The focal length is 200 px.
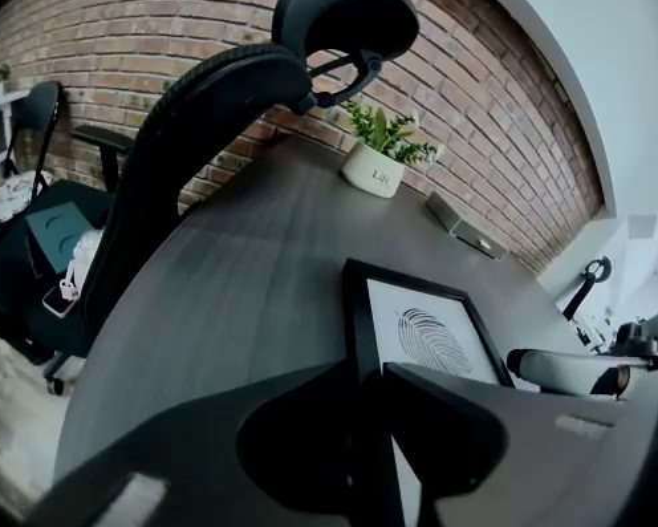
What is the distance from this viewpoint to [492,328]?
0.647 feet

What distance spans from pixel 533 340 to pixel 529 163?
29.22 inches

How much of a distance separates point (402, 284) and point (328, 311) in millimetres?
75

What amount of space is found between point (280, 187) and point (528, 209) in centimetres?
104.9

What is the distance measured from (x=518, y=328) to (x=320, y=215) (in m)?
0.350

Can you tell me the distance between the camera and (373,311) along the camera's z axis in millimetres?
138

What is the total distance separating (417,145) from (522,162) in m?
0.607

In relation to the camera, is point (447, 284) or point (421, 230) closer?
point (447, 284)

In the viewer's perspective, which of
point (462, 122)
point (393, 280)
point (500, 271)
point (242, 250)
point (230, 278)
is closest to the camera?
point (230, 278)

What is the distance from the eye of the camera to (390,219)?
315 mm

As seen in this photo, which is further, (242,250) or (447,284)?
(447,284)

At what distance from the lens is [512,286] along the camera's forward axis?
375mm

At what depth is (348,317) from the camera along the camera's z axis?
13.1 cm

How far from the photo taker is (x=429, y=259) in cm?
26.2

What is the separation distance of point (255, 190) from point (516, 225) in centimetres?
107.3

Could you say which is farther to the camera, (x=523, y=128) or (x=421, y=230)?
(x=523, y=128)

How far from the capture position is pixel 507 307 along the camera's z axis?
0.266 meters

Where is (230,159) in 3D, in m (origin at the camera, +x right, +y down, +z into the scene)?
(-0.303, -0.306, 0.552)

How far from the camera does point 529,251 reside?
2.605 feet

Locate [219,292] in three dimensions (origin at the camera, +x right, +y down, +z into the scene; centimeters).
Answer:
(-6.6, 1.7, 11.5)

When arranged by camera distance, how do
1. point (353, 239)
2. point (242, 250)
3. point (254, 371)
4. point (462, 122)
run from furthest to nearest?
point (462, 122) > point (353, 239) > point (242, 250) > point (254, 371)

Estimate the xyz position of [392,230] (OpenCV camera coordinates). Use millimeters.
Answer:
(92, -50, 283)

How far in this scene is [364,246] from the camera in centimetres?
21.7
